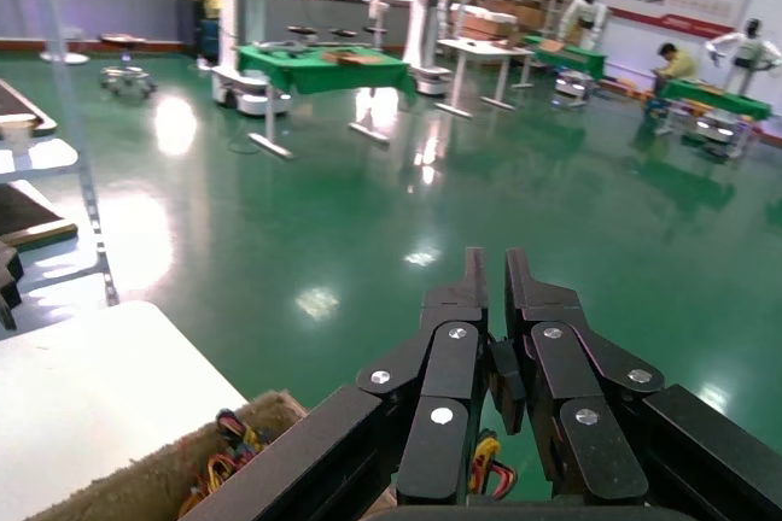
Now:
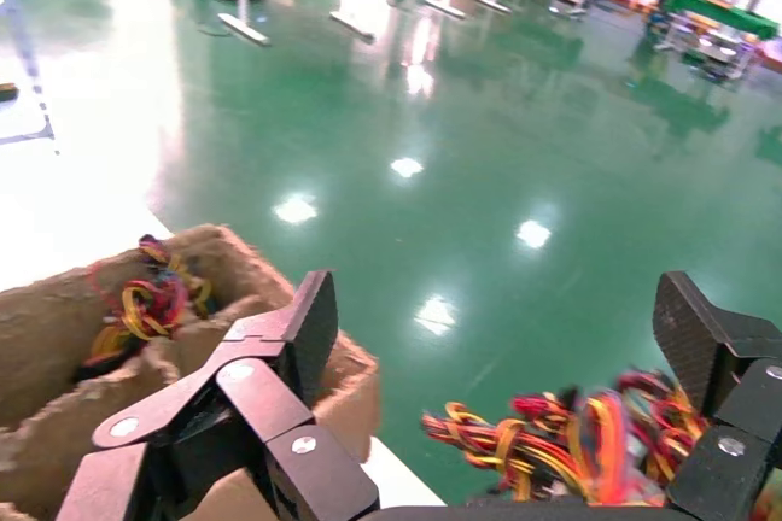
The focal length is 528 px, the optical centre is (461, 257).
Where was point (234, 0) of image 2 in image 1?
[262, 119]
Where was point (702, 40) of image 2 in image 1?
[700, 122]
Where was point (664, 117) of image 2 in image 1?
[671, 196]
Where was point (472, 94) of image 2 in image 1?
[483, 185]
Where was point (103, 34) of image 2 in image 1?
[145, 160]
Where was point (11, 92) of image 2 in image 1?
[72, 231]
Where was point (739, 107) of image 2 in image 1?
[743, 184]
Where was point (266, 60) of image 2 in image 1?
[290, 173]
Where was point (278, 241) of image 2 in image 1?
[300, 348]
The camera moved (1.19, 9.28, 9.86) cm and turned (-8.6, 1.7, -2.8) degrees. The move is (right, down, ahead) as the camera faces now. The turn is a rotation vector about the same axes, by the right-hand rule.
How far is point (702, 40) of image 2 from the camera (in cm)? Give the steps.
Same point in image 1: (700, 122)
Lens distortion: small
Without the rotation = (700, 122) rotated by (8.6, -1.7, 2.8) degrees = (701, 48)
Shift in y = 48 − 40 = 8 px, too small to triangulate
Depth ≈ 669.3 cm
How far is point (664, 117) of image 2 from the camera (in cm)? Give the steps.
Same point in image 1: (671, 196)
Lens distortion: small
Without the rotation = (671, 196) rotated by (8.6, -1.7, 2.8) degrees = (663, 125)
Shift in y = 125 − 117 = 8 px, too small to triangulate
Depth ≈ 432.9 cm
